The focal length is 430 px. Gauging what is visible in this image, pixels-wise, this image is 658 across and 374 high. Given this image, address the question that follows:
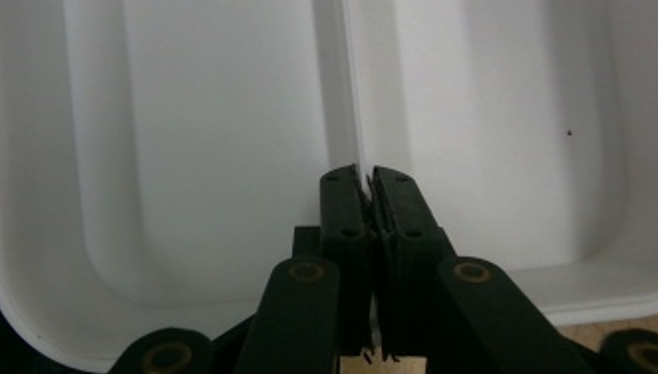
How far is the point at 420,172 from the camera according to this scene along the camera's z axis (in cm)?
16.2

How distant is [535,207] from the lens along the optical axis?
162 mm

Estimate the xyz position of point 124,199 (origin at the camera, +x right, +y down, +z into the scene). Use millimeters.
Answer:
(-76, 5, 160)

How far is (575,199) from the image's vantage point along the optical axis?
161 millimetres

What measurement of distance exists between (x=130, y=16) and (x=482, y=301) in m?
0.15

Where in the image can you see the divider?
(344, 56)

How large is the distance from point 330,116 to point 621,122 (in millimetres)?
108

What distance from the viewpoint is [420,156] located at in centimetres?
16.2

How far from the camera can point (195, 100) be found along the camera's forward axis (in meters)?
0.16

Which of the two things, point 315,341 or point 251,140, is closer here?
point 315,341

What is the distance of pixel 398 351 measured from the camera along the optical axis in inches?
3.22

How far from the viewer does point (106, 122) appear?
15.8cm

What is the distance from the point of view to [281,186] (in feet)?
0.53

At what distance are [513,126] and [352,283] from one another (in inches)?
4.39

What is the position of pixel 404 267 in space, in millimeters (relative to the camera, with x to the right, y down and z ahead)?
(14, 14, 79)

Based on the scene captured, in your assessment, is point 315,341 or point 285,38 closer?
point 315,341

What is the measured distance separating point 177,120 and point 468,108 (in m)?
0.11
